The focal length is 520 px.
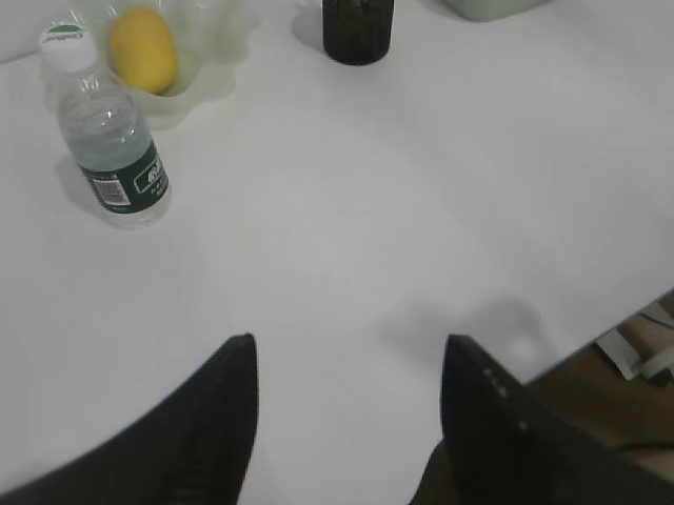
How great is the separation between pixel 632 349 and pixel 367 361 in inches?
39.31

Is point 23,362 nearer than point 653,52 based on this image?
Yes

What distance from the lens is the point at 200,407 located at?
0.279 ft

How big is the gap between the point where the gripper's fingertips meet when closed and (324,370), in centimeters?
27.1

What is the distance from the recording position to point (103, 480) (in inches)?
2.56

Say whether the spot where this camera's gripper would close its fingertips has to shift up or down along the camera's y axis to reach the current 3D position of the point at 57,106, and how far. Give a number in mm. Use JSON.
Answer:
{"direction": "up", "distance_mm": 127}

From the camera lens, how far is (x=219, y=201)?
0.474m

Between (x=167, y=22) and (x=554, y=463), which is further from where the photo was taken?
(x=167, y=22)

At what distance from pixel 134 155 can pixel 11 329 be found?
163 mm

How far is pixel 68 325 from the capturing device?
40.2cm

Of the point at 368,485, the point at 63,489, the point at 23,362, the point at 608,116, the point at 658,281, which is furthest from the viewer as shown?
the point at 608,116

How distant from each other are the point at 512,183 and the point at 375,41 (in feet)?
0.718

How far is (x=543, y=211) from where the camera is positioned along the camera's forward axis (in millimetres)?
470

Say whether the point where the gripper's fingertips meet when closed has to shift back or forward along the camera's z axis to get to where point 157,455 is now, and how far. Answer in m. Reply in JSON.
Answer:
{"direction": "back", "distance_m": 0.048}

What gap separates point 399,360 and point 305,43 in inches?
15.66

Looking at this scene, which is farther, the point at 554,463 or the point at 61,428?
the point at 61,428

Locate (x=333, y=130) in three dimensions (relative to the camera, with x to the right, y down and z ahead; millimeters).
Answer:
(-4, -105, 528)

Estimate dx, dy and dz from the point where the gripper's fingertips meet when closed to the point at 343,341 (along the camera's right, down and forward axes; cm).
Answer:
(0.2, 4.7, 27.6)

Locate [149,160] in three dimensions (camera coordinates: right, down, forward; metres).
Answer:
(-0.149, -0.058, 0.413)

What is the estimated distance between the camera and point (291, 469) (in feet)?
1.125

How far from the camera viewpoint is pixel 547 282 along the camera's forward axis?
0.428 metres

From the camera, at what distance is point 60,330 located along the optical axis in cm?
39.9

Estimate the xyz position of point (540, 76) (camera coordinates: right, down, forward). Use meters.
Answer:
(0.225, -0.175, 0.578)

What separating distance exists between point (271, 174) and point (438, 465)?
28.9 centimetres

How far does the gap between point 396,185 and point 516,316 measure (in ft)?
0.523

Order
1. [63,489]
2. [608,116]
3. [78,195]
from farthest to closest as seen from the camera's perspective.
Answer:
1. [608,116]
2. [78,195]
3. [63,489]

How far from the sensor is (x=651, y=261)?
44.1 centimetres
